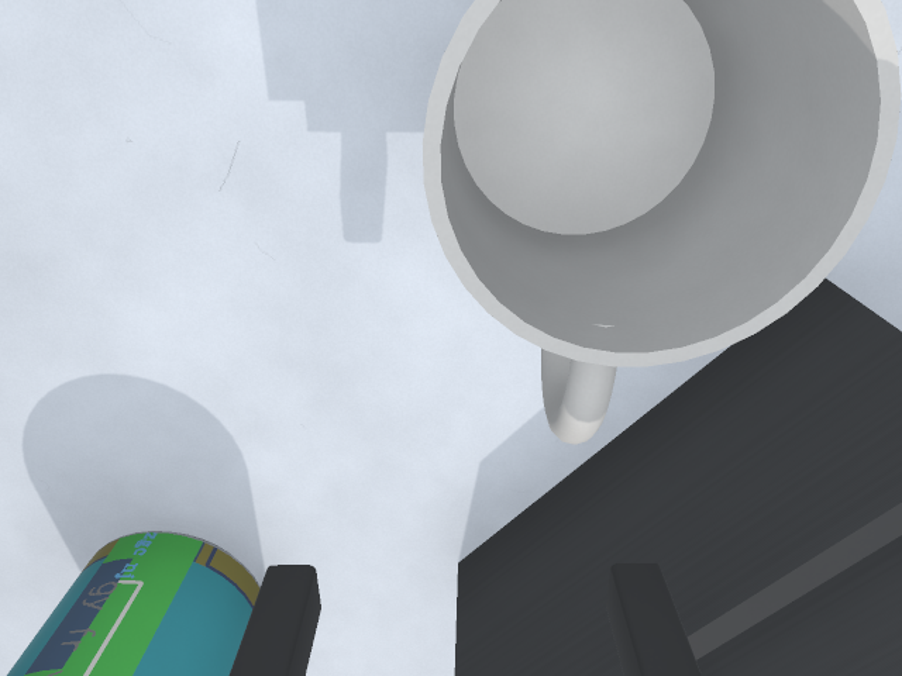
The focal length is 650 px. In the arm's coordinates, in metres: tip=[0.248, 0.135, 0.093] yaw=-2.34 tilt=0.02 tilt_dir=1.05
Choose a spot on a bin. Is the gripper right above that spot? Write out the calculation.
Bin: at (722, 517)
Going straight down, the gripper lands at: (466, 389)
Error right in the image ≈ 0.066 m
Error up in the image ≈ -0.004 m
Image right, in the arm's axes = (cos(yaw), sin(yaw)) = (cos(-2.34), sin(-2.34)) = (-0.696, -0.718)
Image up, in the arm's axes = (-sin(yaw), cos(yaw)) = (0.718, -0.696)
Move = error right × image right + error up × image up = 0.066 × (-0.696, -0.718) + (-0.004) × (0.718, -0.696) = (-0.049, -0.045) m
Goal = tip + move = (0.248, 0.135) + (-0.049, -0.045) = (0.199, 0.090) m
Length of the move = √((-0.049)² + (-0.045)²) = 0.067 m
Lined up (within 0.02 m)? 0.067 ≥ 0.02, so no
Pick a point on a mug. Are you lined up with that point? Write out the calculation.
Mug: at (653, 172)
Going straight down, the gripper lands at: (466, 389)
Error right in the image ≈ 0.053 m
Error up in the image ≈ 0.073 m
Image right, in the arm's axes = (cos(yaw), sin(yaw)) = (cos(-2.34), sin(-2.34)) = (-0.696, -0.718)
Image up, in the arm's axes = (-sin(yaw), cos(yaw)) = (0.718, -0.696)
Move = error right × image right + error up × image up = 0.053 × (-0.696, -0.718) + 0.073 × (0.718, -0.696) = (0.016, -0.089) m
Goal = tip + move = (0.248, 0.135) + (0.016, -0.089) = (0.264, 0.046) m
Length of the move = √(0.016² + (-0.089)²) = 0.090 m
Lined up (within 0.02 m)? 0.090 ≥ 0.02, so no
